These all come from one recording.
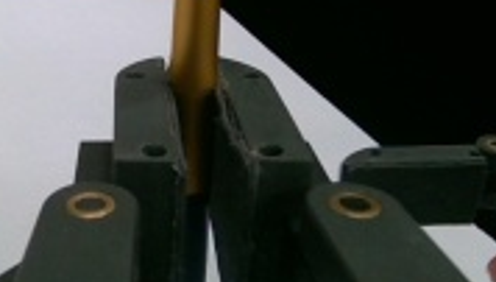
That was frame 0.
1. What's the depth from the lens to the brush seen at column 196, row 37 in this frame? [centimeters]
9 centimeters
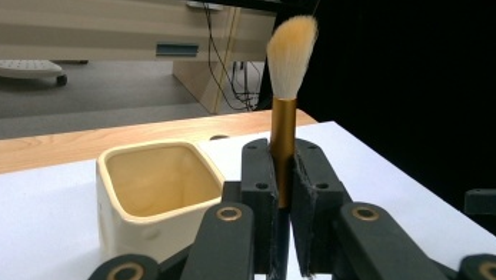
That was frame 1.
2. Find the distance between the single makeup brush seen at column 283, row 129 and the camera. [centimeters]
9 centimeters
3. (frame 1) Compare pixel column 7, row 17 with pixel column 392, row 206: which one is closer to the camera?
Pixel column 392, row 206
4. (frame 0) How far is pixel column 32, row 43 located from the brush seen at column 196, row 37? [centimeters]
31 centimeters
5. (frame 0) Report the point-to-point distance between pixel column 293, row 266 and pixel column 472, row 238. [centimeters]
38 centimeters
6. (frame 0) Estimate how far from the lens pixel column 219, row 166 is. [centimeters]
9 centimeters
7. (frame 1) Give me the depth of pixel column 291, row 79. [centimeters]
9 centimeters
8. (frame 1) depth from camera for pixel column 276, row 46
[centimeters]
9 centimeters
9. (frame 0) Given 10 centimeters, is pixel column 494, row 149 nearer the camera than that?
No
